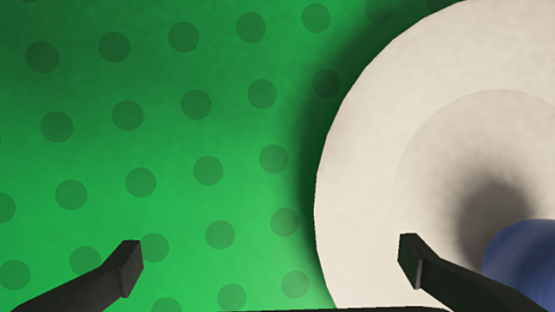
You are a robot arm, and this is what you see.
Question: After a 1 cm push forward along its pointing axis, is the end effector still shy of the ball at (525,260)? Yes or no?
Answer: Yes

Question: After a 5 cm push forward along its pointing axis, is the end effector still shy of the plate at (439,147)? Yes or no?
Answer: Yes

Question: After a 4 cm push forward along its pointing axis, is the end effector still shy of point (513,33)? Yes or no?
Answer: Yes

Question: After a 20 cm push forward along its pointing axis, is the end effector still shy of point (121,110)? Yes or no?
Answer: No

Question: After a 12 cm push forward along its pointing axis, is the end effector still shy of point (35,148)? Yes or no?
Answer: No

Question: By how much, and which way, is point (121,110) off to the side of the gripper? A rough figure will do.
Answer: 9 cm to the left

